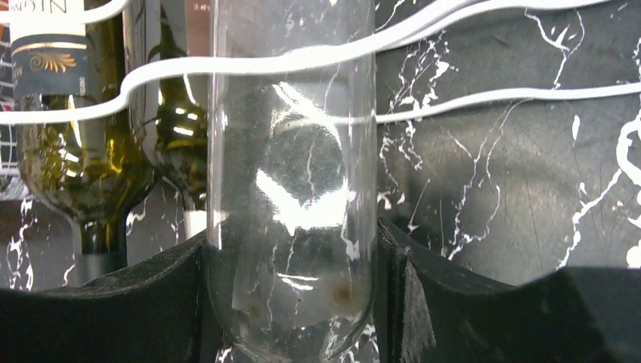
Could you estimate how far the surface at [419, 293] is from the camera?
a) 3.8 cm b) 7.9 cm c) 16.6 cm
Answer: b
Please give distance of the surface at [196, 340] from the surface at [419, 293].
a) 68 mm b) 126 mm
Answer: a
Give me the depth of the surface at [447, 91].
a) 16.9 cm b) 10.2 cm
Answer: a
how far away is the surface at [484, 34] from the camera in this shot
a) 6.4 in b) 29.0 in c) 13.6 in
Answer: a
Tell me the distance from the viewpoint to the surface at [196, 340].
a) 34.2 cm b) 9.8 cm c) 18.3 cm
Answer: b
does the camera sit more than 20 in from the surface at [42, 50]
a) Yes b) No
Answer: b
